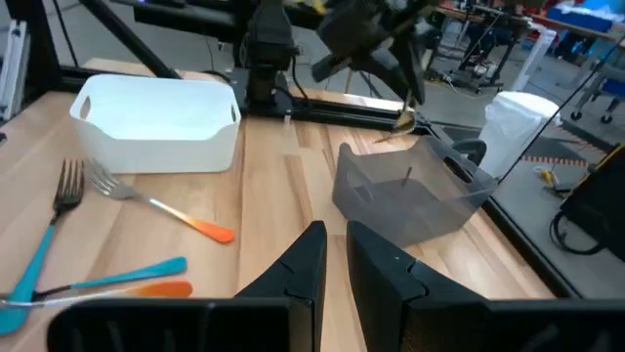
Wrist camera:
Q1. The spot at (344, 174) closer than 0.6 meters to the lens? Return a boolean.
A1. true

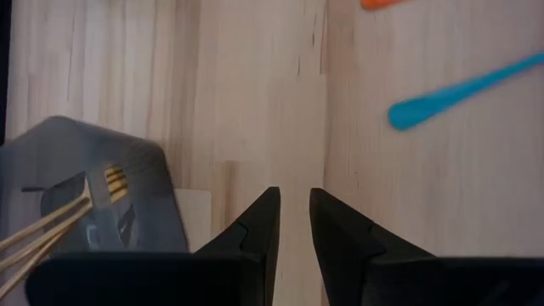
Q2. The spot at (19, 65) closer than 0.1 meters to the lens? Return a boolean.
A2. false

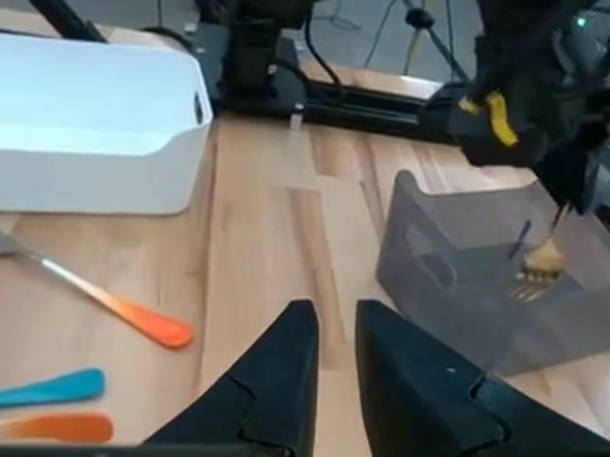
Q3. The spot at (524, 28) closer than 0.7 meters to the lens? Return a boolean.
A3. true

